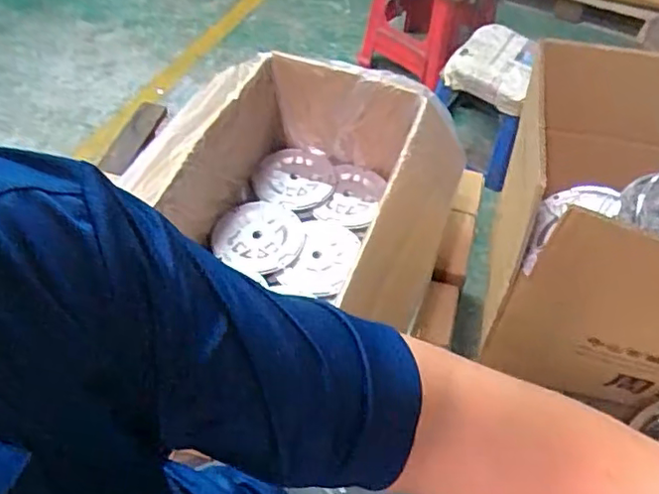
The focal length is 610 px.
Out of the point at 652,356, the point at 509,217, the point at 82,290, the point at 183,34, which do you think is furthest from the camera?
the point at 183,34

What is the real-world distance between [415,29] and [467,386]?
1.976 meters

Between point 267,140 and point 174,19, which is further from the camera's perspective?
point 174,19

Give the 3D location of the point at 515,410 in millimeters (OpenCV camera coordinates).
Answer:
(98, 86, 319)

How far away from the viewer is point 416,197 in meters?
0.794

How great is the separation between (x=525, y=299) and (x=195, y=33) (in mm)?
1980

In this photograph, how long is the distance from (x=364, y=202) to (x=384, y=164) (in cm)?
8.6

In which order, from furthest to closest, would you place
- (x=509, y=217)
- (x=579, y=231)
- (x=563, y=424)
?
(x=509, y=217), (x=579, y=231), (x=563, y=424)

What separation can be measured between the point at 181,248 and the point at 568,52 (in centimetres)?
56.7

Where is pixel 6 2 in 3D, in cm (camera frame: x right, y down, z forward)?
(-122.5, -92.8, 230.4)

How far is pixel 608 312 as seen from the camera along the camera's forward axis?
0.609 m

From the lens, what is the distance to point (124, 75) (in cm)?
203.7

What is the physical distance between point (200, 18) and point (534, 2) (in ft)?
4.153

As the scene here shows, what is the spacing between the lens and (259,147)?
105.4cm

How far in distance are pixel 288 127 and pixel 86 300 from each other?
814 mm

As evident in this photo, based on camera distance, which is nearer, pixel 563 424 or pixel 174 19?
pixel 563 424

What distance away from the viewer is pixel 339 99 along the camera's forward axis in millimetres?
926

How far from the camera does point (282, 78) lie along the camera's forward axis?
0.926m

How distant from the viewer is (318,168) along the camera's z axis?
3.338 ft

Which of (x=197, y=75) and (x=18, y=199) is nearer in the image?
(x=18, y=199)

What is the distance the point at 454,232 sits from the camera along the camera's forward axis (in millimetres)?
981

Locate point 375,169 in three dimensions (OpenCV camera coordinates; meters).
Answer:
(0.080, -0.135, 1.049)

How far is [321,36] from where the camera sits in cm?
224.9
